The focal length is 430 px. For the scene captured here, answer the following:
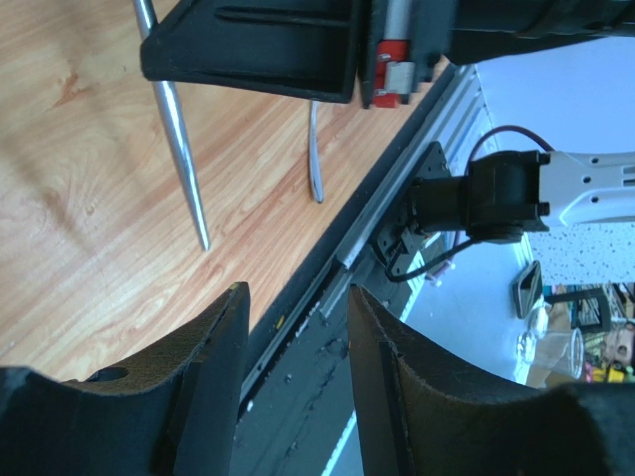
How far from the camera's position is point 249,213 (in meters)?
0.331

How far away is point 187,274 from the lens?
0.947 ft

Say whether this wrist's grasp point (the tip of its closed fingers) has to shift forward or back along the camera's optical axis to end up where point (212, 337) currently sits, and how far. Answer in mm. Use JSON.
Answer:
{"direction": "back", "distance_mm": 54}

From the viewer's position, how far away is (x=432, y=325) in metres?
0.556

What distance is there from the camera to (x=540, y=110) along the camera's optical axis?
27.13 inches

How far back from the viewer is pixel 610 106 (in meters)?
0.638

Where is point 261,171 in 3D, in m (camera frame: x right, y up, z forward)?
(-0.045, 0.053, 0.342)

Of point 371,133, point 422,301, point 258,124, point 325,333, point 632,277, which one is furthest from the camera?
point 632,277

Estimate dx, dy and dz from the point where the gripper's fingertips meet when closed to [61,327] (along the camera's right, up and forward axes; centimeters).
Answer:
(-13.4, -2.9, 7.9)

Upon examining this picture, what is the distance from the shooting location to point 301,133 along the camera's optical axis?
1.241ft

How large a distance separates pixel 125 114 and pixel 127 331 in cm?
13.3

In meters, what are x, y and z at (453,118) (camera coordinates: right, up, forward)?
(0.193, 0.170, 0.621)

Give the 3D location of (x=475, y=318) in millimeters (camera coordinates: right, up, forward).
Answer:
(241, -125, 667)

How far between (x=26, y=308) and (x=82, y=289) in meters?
0.029

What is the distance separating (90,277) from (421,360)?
0.216m

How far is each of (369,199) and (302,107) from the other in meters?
0.128

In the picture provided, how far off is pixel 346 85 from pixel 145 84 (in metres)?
0.177

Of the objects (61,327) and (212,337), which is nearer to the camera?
(212,337)

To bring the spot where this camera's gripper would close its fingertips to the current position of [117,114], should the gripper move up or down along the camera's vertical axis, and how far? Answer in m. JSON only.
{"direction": "up", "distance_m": 0.095}

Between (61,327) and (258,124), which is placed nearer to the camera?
(61,327)

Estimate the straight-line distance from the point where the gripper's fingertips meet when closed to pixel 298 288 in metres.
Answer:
0.228

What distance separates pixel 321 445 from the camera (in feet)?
1.248

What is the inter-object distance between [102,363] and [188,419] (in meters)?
0.212

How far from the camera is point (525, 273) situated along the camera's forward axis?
2.760ft

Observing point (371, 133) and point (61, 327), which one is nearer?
point (61, 327)

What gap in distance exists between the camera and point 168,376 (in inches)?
2.78

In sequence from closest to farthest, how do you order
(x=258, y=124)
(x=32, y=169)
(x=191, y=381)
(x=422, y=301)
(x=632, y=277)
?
(x=191, y=381) → (x=32, y=169) → (x=258, y=124) → (x=422, y=301) → (x=632, y=277)
